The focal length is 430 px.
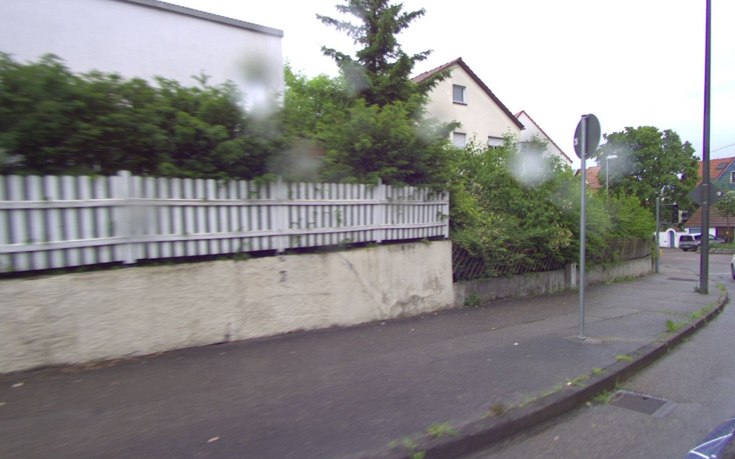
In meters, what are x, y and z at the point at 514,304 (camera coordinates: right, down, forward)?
(2.90, 1.43, 8.68)

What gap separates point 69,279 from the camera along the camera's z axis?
4131mm

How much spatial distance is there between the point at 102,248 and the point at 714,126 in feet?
48.2

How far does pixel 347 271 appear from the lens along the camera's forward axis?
250 inches

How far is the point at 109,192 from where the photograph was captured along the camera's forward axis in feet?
14.7

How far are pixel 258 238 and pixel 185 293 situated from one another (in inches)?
43.1

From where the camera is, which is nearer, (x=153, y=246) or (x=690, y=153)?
(x=153, y=246)

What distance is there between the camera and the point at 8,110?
4176 mm

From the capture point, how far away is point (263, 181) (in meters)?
5.40

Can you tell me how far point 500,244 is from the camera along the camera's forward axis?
9396mm

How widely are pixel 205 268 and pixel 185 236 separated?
1.36ft

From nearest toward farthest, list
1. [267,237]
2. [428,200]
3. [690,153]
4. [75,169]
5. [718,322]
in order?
[75,169]
[267,237]
[428,200]
[718,322]
[690,153]

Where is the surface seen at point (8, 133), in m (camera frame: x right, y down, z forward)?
(-3.22, -0.83, 3.82)

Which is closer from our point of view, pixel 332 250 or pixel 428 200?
pixel 332 250

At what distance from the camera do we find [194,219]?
4.96 meters

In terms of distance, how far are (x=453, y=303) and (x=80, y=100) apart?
21.3ft

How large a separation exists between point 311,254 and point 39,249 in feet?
9.99

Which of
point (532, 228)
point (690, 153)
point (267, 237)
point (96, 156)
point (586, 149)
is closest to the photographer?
point (96, 156)

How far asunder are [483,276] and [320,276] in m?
4.19

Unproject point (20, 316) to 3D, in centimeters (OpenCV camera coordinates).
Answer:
(-318, 77, 387)

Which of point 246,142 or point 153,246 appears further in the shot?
point 246,142

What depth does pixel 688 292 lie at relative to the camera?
1188cm

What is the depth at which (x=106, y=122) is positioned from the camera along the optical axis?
4.49 m
